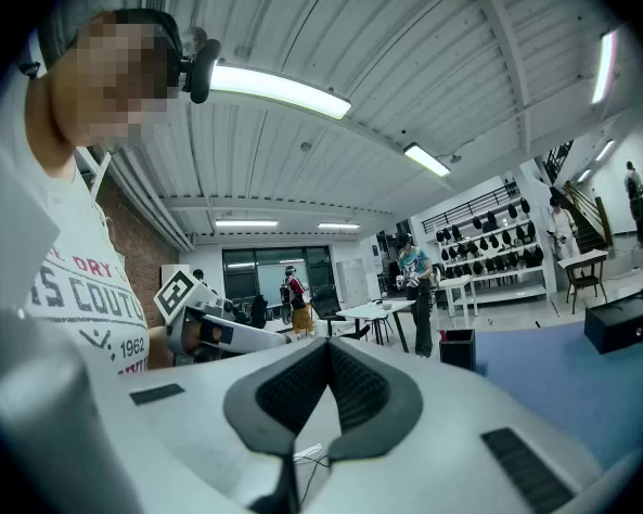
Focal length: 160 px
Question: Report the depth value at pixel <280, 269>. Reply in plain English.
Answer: Roughly 446 cm.

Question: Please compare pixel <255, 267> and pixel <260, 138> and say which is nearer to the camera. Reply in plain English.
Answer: Going with pixel <260, 138>.

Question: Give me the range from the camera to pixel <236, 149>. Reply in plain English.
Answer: The depth is 163 cm.

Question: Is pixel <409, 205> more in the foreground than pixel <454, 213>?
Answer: Yes.

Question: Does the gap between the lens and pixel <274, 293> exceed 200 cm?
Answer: Yes.

